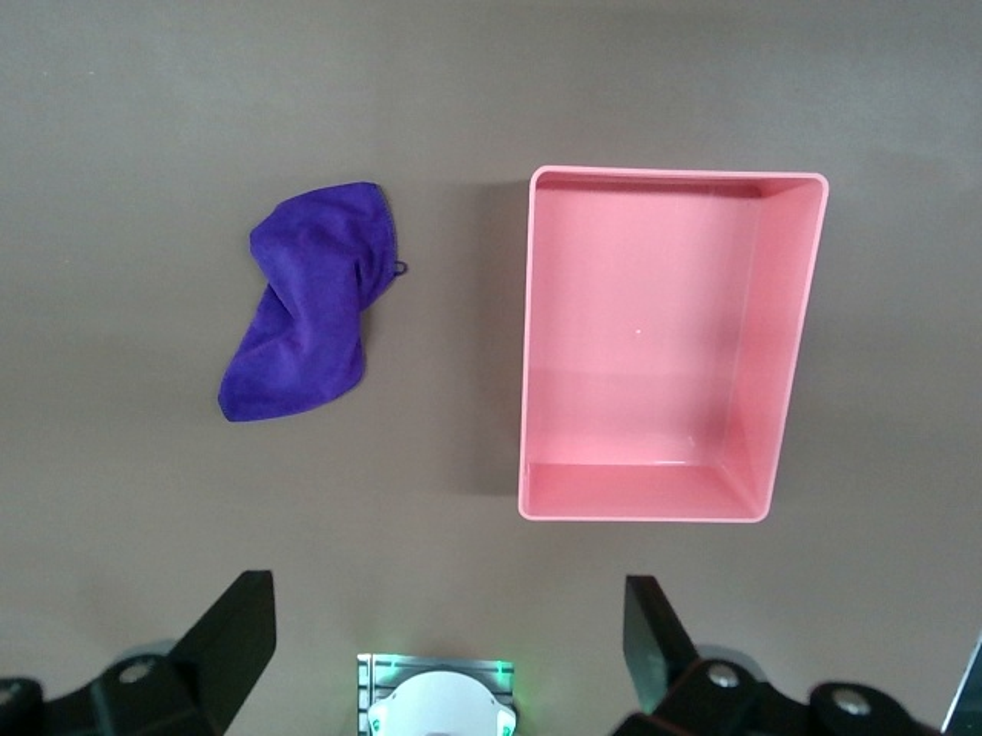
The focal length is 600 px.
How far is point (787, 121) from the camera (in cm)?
55.1
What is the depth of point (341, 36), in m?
0.528
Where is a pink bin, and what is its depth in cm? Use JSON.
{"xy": [669, 276], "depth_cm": 59.2}
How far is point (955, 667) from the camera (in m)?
0.752
